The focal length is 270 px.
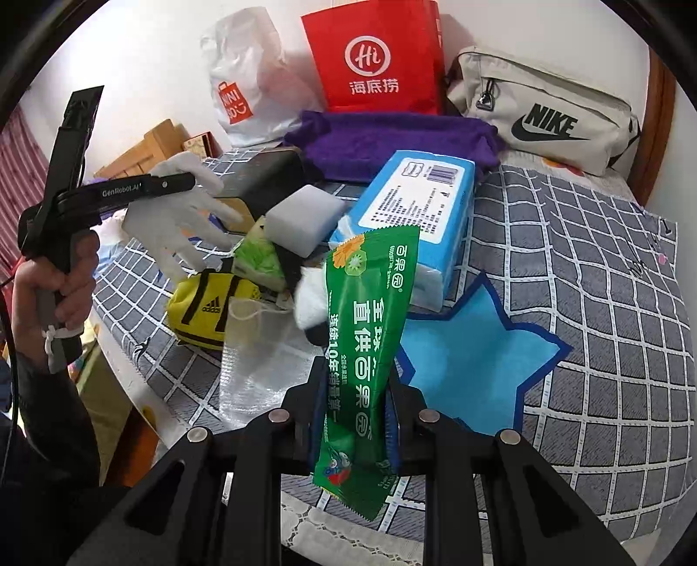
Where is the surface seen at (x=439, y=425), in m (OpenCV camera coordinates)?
(0.026, 0.039, 0.073)

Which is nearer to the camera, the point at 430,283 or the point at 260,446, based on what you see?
the point at 260,446

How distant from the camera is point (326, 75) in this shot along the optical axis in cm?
39.1

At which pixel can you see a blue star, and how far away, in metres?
[471, 357], 0.179 metres

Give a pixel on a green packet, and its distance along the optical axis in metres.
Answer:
[370, 340], 0.101 metres

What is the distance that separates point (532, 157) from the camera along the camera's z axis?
1.097 ft

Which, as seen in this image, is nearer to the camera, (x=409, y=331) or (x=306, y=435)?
(x=306, y=435)

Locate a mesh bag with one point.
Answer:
[257,348]

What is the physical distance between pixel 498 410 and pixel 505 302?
0.300 ft

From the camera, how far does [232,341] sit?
195 mm

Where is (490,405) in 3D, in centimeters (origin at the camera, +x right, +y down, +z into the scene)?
(9.2, 7.3, 15.5)

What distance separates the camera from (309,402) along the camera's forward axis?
8.6 centimetres

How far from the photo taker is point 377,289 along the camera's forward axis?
10.3cm

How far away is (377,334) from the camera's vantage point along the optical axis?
100 mm

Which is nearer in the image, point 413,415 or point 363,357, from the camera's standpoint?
point 413,415

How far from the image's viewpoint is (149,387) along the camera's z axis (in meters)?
0.211

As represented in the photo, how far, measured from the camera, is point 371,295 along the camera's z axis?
0.104 metres

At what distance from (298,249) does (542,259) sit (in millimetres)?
229

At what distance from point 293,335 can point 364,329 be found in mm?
130

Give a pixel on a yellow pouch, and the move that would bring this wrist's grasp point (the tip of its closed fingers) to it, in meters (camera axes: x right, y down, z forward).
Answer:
(209,305), offset (-0.137, -0.028, 0.098)

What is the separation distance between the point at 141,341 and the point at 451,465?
337mm
